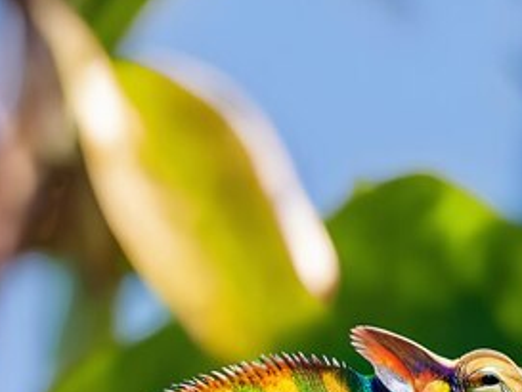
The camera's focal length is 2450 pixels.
Q: From this vantage point, how far off is the yellow-green leaf at (195, 194)? I need it in m.
A: Roughly 0.718 metres.
Q: Please report the distance between the lens and pixel (159, 106). I need it in m.
A: The depth is 0.730 metres.
Q: For my depth test, please say which of pixel (20, 211) and pixel (125, 174) is the farther object.
A: Pixel (20, 211) is further.
Q: Pixel (159, 106) from the yellow-green leaf at (195, 194), distance? I need it in m.
A: Estimated: 0.032 metres.
